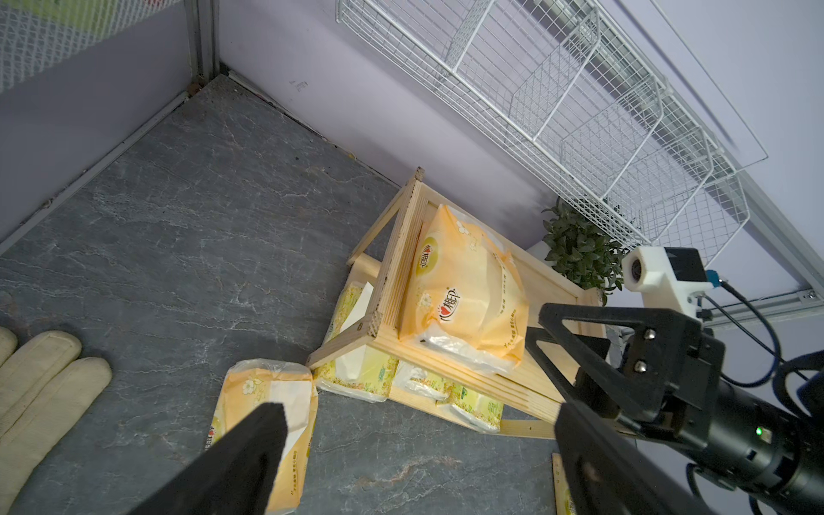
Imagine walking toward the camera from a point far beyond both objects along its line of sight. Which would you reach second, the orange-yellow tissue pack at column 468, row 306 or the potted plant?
The orange-yellow tissue pack
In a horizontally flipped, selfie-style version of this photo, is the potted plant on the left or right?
Left
